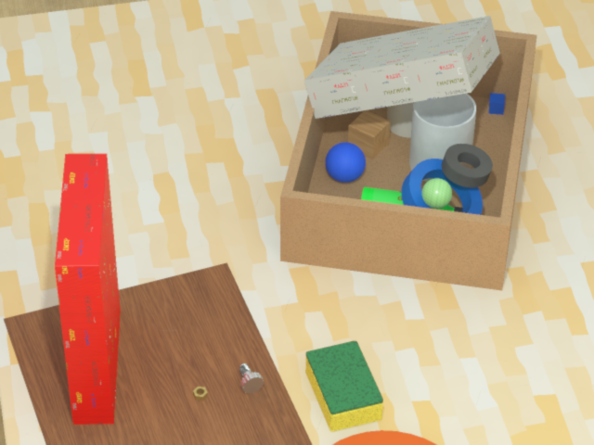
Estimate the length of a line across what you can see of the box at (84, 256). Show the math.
Actual size ≈ 33.7 cm
Edge pixels: (76, 154), (99, 424)
Size in pixels = √((99 − 76)² + (424 − 154)²) = 271 px
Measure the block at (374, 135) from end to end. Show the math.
Actual size ≈ 5.8 cm
Edge pixels: (354, 120), (386, 145)
Size in pixels = √((386 − 354)² + (145 − 120)²) = 41 px
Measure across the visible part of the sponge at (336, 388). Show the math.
Actual size ≈ 7.5 cm
Edge pixels: (316, 397), (371, 374)
Size in pixels = √((371 − 316)² + (397 − 374)²) = 60 px
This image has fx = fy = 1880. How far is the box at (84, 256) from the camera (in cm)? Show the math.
Depth = focal length × actual size ÷ size in pixels = 1880 × 33.7 ÷ 271 = 233.8 cm
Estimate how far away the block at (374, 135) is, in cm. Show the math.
Depth = focal length × actual size ÷ size in pixels = 1880 × 5.8 ÷ 41 = 266.0 cm
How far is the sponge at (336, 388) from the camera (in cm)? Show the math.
Depth = focal length × actual size ÷ size in pixels = 1880 × 7.5 ÷ 60 = 235.0 cm
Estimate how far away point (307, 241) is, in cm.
249.5
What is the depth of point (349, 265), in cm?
251.3
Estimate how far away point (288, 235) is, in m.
2.493
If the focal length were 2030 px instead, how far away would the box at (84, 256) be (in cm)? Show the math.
Depth = focal length × actual size ÷ size in pixels = 2030 × 33.7 ÷ 271 = 252.4 cm
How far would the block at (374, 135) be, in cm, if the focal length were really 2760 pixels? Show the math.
Depth = focal length × actual size ÷ size in pixels = 2760 × 5.8 ÷ 41 = 390.4 cm
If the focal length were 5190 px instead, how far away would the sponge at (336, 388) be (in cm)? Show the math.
Depth = focal length × actual size ÷ size in pixels = 5190 × 7.5 ÷ 60 = 648.8 cm
